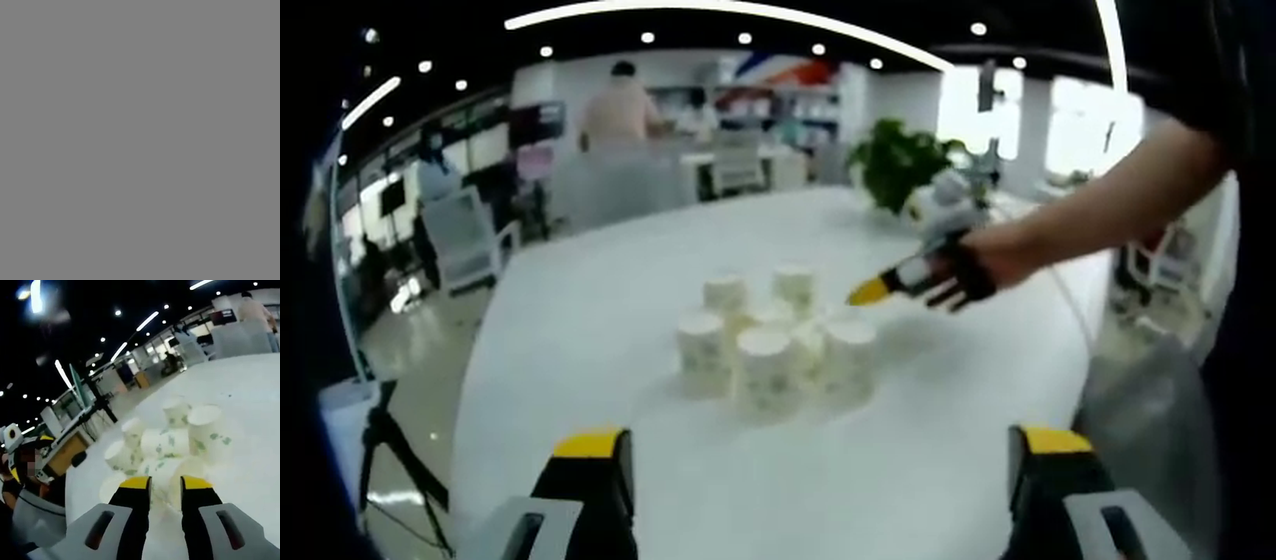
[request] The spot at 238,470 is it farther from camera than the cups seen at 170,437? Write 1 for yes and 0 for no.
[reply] 0
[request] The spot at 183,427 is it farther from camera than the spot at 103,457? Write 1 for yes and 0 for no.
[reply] 0
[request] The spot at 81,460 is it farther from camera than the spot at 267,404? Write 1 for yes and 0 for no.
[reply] 1
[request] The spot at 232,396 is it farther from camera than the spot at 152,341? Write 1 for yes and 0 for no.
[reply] 0
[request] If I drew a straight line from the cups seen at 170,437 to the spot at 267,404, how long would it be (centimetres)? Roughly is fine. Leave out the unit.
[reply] 24
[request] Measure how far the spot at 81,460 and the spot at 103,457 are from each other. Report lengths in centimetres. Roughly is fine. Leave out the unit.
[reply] 17
